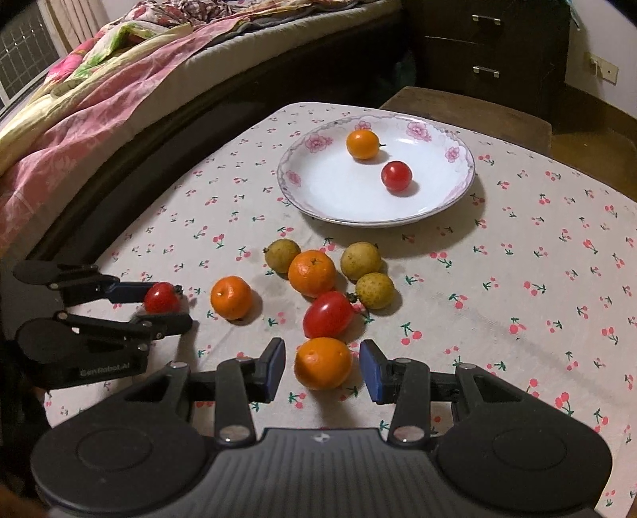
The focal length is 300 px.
Input: How far is point <272, 260> from point <376, 138>? Answer in millimeters. Tell me briefly.
Output: It's about 170 mm.
Input: If you measured from the camera, would point <368, 32> or point <376, 138> be closer? Tell me briefly.
Output: Point <376, 138>.
Input: What is the distance between the camera and point <272, 260>? Answer in millimeters. Tell me briefly.
Output: It's 226 mm away.
Input: Compute the depth of point <68, 231> in camera coordinates. Answer in millimeters. Tell me briefly.
Output: The depth is 276 mm.
Input: distance from camera to point <264, 116>? Answer in millimeters. Tell me briefly.
Output: It's roughly 472 mm from the lens.
Input: distance from point <368, 32> to point <133, 154>? Answer in millimeters. Tell me briefly.
Output: The distance is about 685 mm.
Input: Calculate the distance from point <264, 116> to point <309, 414>. Answer in millimeters. Tell me briefly.
Output: That's roughly 488 mm.
